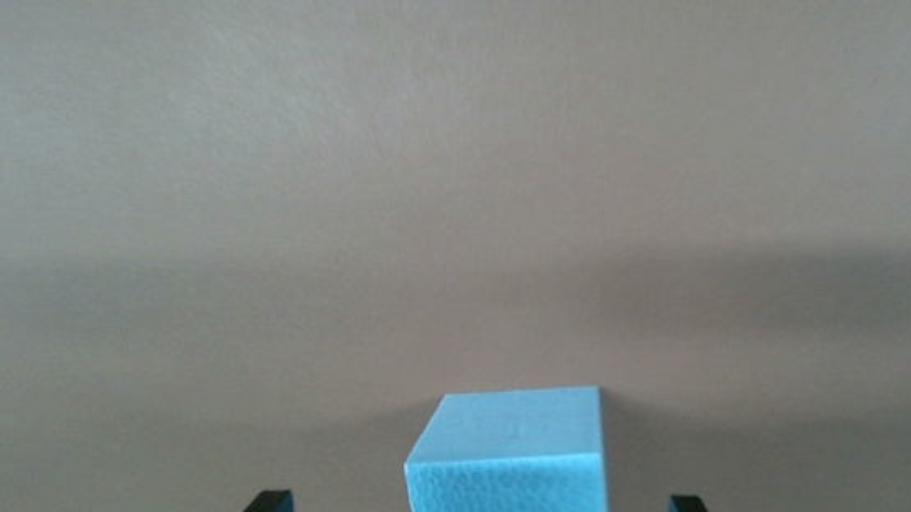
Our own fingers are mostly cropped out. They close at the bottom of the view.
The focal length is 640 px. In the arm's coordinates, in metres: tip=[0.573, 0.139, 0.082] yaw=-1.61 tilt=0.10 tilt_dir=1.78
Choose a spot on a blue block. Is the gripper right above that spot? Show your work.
Blue block: at (504, 471)
Going straight down, the gripper lands at: (498, 473)
Gap right in the picture ≈ 0.001 m
Gap up in the picture ≈ 0.000 m
Picture right, in the arm's axes = (cos(yaw), sin(yaw)) = (cos(-1.61), sin(-1.61)) = (-0.039, -0.999)
Picture up, in the arm's axes = (-sin(yaw), cos(yaw)) = (0.999, -0.039)
Move = gap right × picture right + gap up × picture up = 0.001 × (-0.039, -0.999) + 0.000 × (0.999, -0.039) = (0.000, -0.001) m
Goal = tip + move = (0.573, 0.139) + (0.000, -0.001) = (0.573, 0.138) m
Distance to move = √(0.000² + (-0.001)²) = 0.001 m
Lined up (within 0.02 m)? 0.001 < 0.02, so yes
